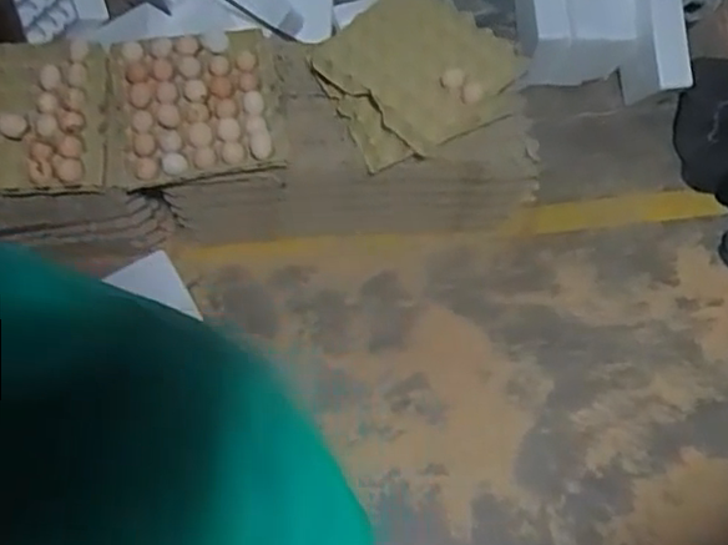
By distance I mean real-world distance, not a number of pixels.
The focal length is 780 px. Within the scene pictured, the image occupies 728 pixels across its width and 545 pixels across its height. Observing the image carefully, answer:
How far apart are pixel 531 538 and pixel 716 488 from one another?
1.237 ft

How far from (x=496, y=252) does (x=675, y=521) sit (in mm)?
649

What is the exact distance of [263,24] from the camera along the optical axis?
5.915 feet

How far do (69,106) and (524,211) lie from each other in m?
0.98

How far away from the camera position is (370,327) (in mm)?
1662

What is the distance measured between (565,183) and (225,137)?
818mm

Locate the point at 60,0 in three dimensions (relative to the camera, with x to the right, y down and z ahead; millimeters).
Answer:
(-721, -646, 1859)

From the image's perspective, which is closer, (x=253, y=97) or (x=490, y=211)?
(x=253, y=97)

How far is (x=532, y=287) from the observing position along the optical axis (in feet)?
5.58

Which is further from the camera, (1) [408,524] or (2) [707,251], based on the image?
(2) [707,251]

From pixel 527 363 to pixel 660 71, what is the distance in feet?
2.35

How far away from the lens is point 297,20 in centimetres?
185.0

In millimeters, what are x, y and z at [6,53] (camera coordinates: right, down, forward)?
(-685, -421, 1499)

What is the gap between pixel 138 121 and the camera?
1.48 m

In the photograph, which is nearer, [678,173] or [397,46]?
[397,46]

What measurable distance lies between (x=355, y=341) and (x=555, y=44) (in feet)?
2.64

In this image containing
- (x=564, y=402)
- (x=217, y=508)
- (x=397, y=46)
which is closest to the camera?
(x=217, y=508)

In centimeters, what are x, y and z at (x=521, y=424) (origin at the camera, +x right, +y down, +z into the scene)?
(31.9, 30.7, 157.9)

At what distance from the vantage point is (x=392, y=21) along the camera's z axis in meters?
1.46

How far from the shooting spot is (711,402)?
159.6cm

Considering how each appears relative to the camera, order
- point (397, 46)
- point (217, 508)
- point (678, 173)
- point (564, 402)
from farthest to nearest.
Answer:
1. point (678, 173)
2. point (564, 402)
3. point (397, 46)
4. point (217, 508)

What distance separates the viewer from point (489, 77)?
146.5 cm

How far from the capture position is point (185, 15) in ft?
6.08
